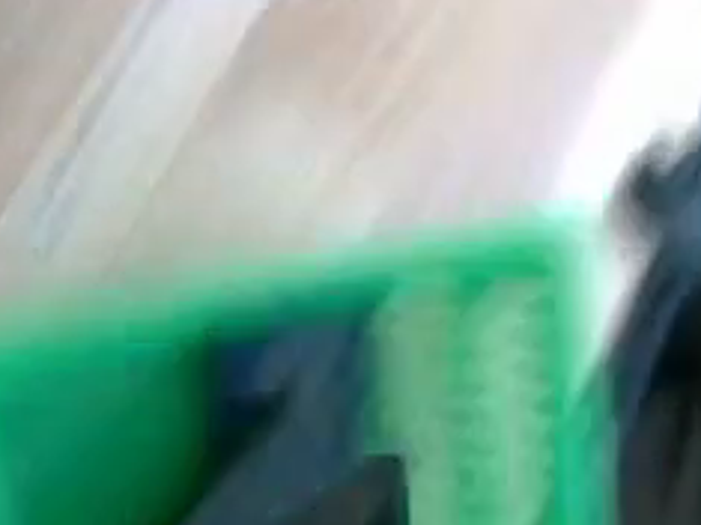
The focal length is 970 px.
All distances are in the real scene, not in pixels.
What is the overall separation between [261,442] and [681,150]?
155 millimetres

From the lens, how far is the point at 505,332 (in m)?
0.19

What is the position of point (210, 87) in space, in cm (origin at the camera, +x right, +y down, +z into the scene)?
(-2.6, -3.4, 19.9)

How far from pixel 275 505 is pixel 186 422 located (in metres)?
0.03

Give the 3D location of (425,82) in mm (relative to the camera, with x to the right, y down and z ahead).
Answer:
(18, -42, 227)

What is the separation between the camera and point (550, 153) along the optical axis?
0.823 feet

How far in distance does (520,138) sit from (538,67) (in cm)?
1.9

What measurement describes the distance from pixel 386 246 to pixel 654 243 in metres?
0.09

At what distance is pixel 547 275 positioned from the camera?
18.0cm

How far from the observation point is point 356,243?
221 mm

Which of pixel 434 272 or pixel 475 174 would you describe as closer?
pixel 434 272

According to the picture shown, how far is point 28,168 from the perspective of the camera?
182 mm

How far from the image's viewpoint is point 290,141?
20.9cm

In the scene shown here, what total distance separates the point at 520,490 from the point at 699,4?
163 millimetres

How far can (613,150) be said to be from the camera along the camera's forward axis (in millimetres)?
264

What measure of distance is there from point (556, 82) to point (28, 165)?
5.17 inches

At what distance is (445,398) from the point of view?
20.3 cm

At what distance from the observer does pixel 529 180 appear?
0.25 meters

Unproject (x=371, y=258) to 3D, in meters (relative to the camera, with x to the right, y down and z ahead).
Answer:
(0.006, -0.001, 0.223)

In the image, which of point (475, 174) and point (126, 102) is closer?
point (126, 102)
